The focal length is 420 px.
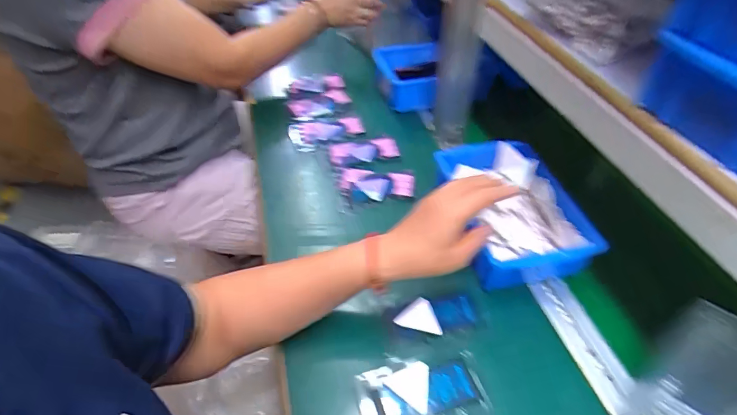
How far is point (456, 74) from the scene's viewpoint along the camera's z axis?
2.256ft

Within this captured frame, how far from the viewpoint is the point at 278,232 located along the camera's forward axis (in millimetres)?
573

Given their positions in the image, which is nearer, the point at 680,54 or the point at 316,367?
the point at 680,54

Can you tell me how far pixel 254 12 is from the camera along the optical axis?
3.484 feet

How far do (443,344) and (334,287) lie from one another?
13.8 centimetres

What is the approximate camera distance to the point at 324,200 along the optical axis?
0.606 metres

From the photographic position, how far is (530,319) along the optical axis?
47.4cm

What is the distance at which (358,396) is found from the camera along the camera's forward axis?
1.338 feet

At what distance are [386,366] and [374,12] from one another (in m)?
0.770

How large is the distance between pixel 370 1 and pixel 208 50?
37.0 cm

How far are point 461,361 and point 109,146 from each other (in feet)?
2.201

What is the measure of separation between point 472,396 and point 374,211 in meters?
0.269

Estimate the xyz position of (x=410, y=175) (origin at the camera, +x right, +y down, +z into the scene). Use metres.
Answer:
(0.062, -0.047, 0.613)

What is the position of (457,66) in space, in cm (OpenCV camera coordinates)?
(14.4, -22.7, 67.3)

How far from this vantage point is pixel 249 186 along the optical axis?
849 millimetres

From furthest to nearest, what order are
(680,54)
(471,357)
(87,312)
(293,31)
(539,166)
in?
(293,31) → (539,166) → (471,357) → (680,54) → (87,312)

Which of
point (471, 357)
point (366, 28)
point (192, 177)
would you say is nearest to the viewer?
point (471, 357)

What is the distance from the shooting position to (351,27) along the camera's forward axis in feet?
2.953

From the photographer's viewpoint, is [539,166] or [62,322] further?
[539,166]

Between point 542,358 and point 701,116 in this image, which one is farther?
point 542,358

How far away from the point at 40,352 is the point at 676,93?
1.443 ft

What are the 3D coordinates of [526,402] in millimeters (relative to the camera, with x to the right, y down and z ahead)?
(156, 192, 410)

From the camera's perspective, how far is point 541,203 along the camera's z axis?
1.721 ft
